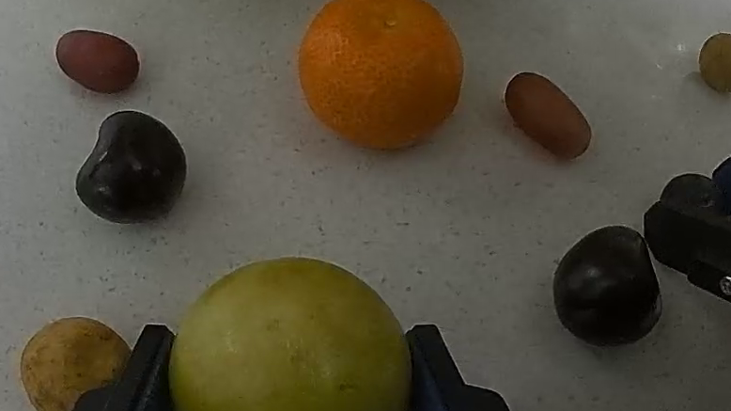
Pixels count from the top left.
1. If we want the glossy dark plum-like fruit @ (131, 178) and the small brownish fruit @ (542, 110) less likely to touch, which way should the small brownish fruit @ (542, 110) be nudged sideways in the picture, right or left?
right
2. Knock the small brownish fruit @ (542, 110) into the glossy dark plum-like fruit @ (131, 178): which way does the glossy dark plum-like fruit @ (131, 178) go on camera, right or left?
left
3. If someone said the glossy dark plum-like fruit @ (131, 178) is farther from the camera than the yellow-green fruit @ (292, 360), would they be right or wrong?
right
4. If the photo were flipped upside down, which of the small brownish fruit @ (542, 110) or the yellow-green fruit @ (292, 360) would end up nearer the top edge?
the yellow-green fruit
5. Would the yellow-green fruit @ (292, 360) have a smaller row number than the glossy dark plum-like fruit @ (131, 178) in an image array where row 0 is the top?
no
